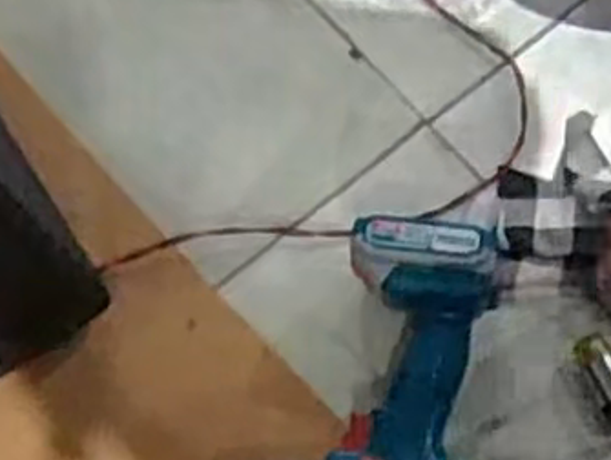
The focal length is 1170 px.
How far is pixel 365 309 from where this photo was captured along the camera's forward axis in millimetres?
794

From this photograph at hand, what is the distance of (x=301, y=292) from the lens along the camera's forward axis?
80.7cm

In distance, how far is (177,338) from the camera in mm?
805

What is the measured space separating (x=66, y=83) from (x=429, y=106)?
0.858ft

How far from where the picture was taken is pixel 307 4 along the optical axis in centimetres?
89.0

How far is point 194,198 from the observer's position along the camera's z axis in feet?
2.738

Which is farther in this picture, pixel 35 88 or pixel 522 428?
pixel 35 88

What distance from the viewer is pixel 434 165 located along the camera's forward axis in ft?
2.717

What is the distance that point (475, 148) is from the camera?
0.827 meters

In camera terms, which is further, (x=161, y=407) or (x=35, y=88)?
(x=35, y=88)

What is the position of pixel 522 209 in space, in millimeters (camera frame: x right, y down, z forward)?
(150, -15, 801)

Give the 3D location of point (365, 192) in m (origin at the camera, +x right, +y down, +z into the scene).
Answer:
(0.043, -0.026, 0.827)

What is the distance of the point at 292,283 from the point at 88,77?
0.717 ft

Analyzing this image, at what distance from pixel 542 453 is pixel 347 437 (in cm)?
12.8

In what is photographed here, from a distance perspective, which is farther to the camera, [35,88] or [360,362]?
[35,88]

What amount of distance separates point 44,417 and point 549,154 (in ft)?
1.255

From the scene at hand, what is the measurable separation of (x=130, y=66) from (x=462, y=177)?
256 millimetres

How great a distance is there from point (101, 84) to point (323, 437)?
307 millimetres

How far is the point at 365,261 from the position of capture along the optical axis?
75.1 cm

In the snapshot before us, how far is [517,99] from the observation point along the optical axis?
83.2 cm

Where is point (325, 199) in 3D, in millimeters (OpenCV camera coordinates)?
(15, -21, 830)
